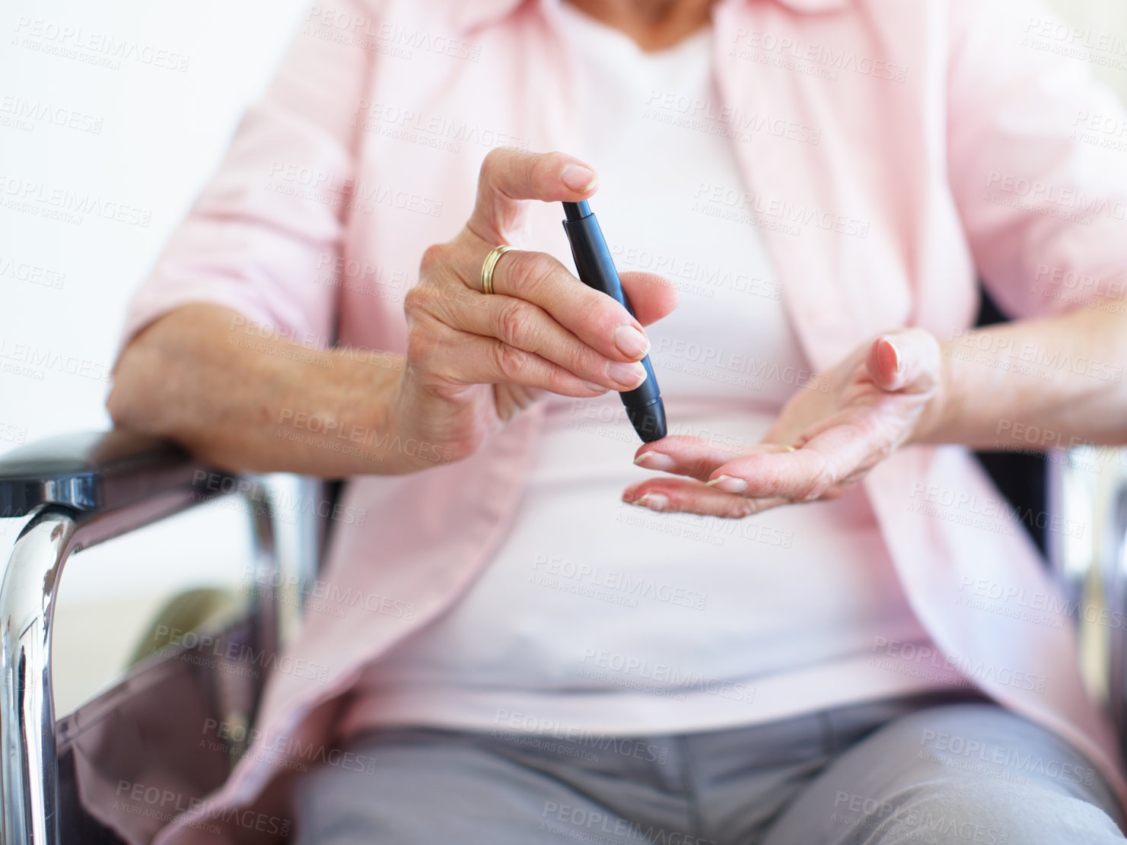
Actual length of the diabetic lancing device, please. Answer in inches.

3.9 inches end to end.

